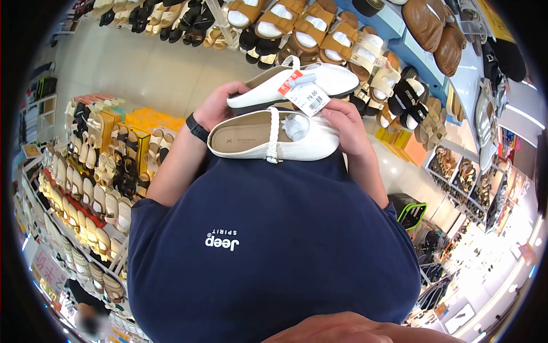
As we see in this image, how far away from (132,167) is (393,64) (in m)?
1.464

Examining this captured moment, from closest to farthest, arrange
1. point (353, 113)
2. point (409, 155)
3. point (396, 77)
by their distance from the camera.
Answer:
point (353, 113), point (396, 77), point (409, 155)

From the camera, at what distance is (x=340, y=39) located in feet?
1.300

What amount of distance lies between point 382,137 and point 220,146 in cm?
130.5

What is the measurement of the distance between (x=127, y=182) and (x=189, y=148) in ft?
3.832

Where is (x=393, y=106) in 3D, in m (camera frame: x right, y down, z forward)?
(0.445, -0.272, 0.552)

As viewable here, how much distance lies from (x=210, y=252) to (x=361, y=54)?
0.642m

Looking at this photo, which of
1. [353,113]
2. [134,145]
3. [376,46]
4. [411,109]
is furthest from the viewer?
[134,145]

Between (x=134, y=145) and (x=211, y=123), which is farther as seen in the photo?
(x=134, y=145)

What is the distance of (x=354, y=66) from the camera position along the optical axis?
471mm

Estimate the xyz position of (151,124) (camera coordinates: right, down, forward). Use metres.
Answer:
(-0.969, -0.382, 1.012)

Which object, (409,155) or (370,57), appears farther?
(409,155)

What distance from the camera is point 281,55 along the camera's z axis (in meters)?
0.720

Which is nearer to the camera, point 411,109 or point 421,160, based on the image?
point 411,109

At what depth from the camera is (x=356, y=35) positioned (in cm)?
37.6

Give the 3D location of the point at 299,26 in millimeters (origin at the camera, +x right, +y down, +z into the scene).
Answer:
(56, -440, 378)

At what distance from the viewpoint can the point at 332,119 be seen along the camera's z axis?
0.797 feet

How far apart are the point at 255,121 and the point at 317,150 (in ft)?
0.386

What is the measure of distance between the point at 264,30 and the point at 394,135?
113.9 cm

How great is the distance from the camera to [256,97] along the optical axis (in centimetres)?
24.9

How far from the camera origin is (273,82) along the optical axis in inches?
9.20

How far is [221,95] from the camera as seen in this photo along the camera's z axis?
0.836ft

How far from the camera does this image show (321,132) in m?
0.262
